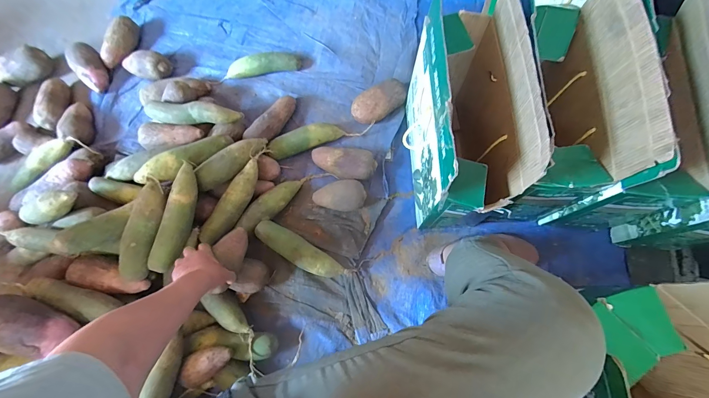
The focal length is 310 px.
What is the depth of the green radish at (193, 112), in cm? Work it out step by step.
Edges: (146, 115), (241, 112)
Physical size ≈ 23.2 cm
Size in pixels = √((241 - 146)² + (115 - 112)²) = 95 px
Distance = focal length × physical size / size in pixels = 310 × 23.2 / 95 = 75.7 cm
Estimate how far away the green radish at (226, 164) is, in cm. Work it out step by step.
Edges: (197, 185), (266, 139)
Physical size ≈ 19.1 cm
Size in pixels = √((266 - 197)² + (185 - 139)²) = 83 px
Distance = focal length × physical size / size in pixels = 310 × 19.1 / 83 = 71.3 cm
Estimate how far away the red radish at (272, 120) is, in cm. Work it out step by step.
Edges: (243, 139), (290, 96)
Physical size ≈ 16.7 cm
Size in pixels = √((290 - 243)² + (139 - 96)²) = 64 px
Distance = focal length × physical size / size in pixels = 310 × 16.7 / 64 = 80.9 cm
